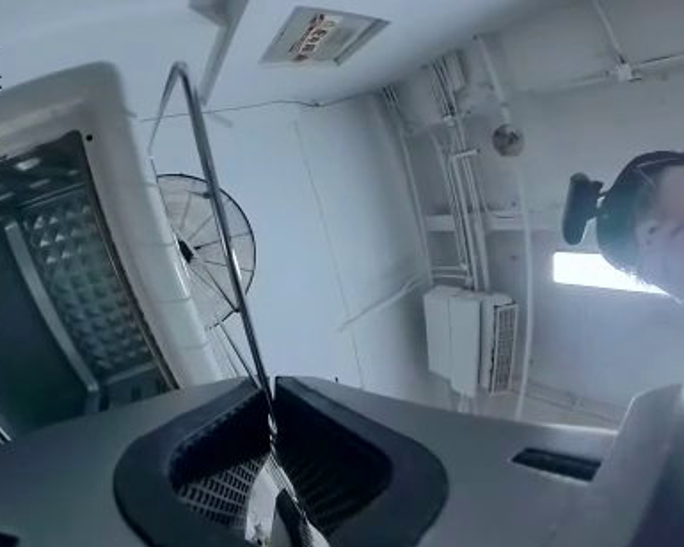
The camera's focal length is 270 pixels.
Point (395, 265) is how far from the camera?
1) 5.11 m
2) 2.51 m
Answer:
2
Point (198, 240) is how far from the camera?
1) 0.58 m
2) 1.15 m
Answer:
2
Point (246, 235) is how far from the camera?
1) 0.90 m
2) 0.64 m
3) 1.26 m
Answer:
3
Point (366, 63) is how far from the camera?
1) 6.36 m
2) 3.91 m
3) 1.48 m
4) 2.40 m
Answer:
3
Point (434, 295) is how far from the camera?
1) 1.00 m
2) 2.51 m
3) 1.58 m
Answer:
2
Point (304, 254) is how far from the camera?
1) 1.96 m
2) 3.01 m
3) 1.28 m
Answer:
1
